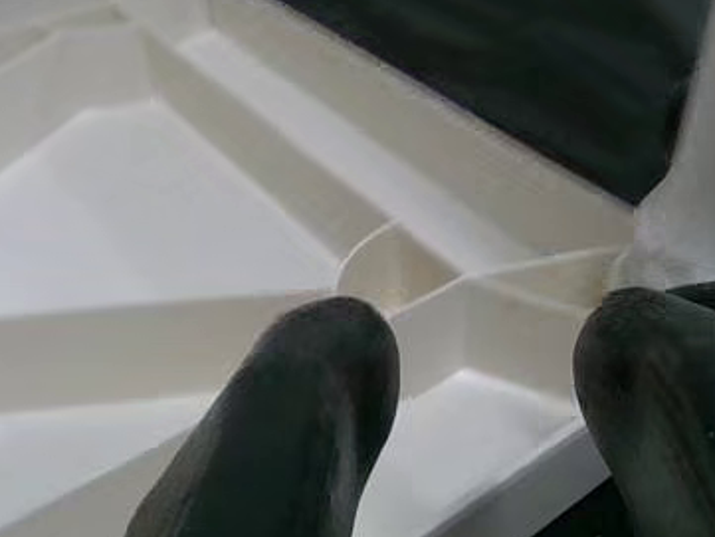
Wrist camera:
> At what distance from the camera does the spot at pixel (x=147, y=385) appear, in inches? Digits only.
7.5
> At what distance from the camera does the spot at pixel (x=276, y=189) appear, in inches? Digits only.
9.9
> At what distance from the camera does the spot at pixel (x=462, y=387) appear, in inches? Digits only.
7.4
